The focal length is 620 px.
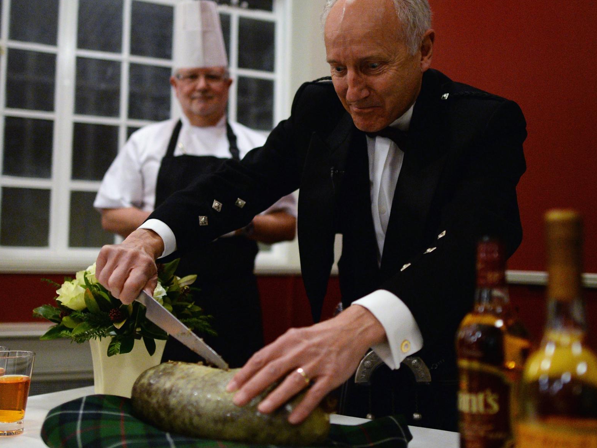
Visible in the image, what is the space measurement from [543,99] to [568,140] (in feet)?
0.68

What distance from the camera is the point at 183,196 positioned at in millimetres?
1400

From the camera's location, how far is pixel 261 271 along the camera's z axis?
10.7ft

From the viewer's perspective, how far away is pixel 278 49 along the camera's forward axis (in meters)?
3.75

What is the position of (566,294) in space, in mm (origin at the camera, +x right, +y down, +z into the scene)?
(178, 47, 416)

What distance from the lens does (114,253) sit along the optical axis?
1065 millimetres

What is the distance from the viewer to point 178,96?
2.73 meters

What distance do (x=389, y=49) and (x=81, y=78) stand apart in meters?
2.54

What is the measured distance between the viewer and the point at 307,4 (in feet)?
11.4

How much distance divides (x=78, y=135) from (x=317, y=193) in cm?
232

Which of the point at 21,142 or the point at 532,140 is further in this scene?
the point at 21,142

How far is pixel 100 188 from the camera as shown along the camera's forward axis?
2.67 meters

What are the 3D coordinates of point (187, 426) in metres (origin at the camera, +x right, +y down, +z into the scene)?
(-0.13, 0.24, 0.72)

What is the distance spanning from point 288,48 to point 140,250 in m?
2.83

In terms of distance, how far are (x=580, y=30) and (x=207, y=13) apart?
1480 mm

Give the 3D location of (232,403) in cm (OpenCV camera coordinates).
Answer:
(-8, 20, 70)

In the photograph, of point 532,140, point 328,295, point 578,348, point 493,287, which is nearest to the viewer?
point 578,348

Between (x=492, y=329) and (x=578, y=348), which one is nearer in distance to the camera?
(x=578, y=348)

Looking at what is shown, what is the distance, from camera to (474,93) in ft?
4.30

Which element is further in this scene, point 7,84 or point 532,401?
point 7,84

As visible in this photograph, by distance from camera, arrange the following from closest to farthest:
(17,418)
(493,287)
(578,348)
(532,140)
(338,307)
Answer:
(578,348)
(493,287)
(17,418)
(338,307)
(532,140)

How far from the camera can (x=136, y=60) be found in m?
3.41

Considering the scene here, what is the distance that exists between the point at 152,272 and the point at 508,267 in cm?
171
